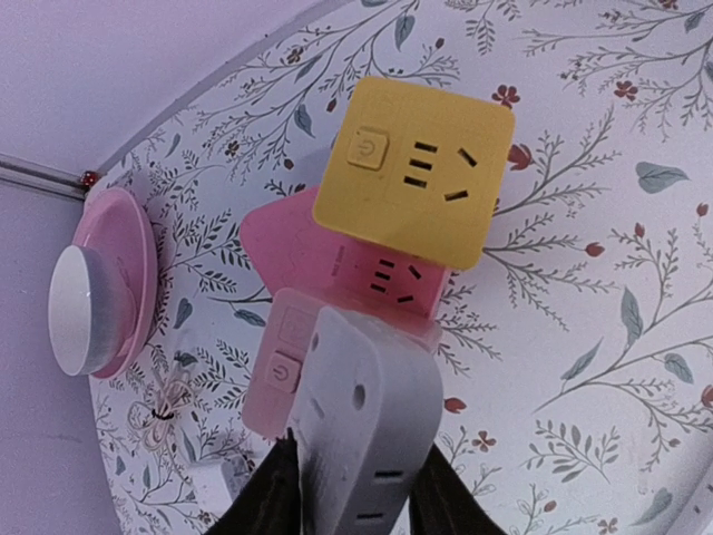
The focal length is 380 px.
Input: From where the camera sits, is the pink socket block near (295,253) closer or farther than the white plug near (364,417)?
Output: Farther.
Input: If you compare how far the yellow cube near (412,181) and the white bowl near (93,305) are from the gripper's fingertips, which one is farther?
Output: The white bowl.
Input: quick one: does the pink socket block near (295,253) have to move left or right to line up with the gripper?
Output: Right.
Input: Where the white bowl near (93,305) is the reference, is the white plug right or left of it in the photo?
Output: Right.
Input: From the white plug, which vertical direction in the image leads to the pink socket block near (295,253)? Say up or down.
Output: Up.
